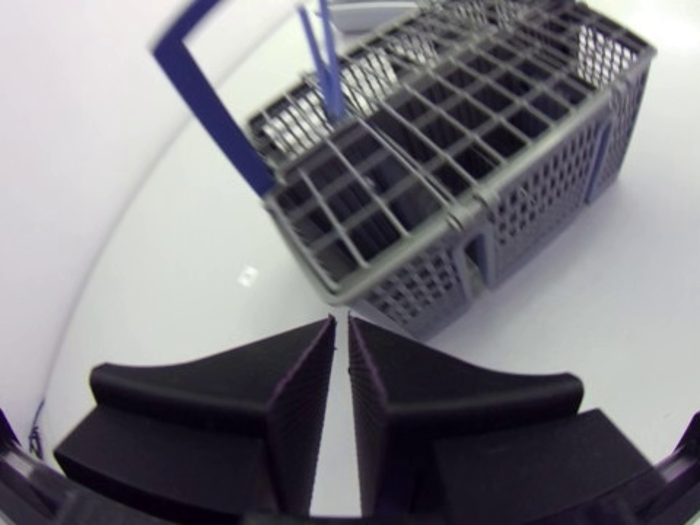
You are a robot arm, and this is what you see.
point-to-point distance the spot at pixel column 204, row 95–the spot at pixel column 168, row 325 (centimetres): 29.3
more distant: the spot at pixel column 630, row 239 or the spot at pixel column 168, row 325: spot at pixel column 168, row 325
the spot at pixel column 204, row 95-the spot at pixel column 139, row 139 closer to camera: spot at pixel column 204, row 95
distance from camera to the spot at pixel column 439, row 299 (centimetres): 16.1
